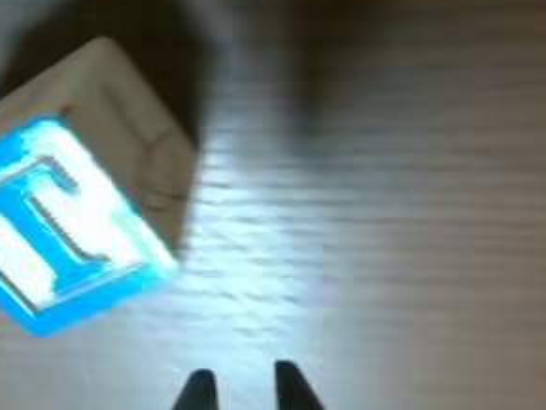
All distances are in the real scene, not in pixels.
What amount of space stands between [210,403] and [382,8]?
0.065 m

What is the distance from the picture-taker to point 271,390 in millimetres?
149

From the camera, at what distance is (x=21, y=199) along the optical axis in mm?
83

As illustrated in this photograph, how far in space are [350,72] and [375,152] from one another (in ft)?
0.053

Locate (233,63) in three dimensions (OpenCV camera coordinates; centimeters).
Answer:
(-0.7, -2.4, 10.4)

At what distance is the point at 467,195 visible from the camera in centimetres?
11.8

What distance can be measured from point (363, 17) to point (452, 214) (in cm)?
4.3

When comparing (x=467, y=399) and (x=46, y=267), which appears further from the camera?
(x=467, y=399)

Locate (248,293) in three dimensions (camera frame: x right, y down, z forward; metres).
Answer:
(-0.006, 0.019, 0.132)

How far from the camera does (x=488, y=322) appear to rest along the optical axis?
136 mm

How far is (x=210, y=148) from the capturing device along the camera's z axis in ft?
0.370

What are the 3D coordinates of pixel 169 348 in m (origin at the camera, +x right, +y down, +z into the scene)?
(-0.024, 0.033, 0.142)

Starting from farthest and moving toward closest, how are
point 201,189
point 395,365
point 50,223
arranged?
point 395,365
point 201,189
point 50,223

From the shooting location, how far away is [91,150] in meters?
0.081

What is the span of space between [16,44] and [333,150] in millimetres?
59

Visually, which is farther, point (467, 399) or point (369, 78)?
point (467, 399)

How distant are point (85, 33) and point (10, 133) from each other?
0.095 ft

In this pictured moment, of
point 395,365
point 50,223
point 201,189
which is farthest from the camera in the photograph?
point 395,365

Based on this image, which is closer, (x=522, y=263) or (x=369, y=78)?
(x=369, y=78)

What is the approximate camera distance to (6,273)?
90 millimetres

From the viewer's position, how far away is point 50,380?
0.149 metres

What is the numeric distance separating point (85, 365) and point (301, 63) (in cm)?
9.0

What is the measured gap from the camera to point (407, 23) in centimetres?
10.0
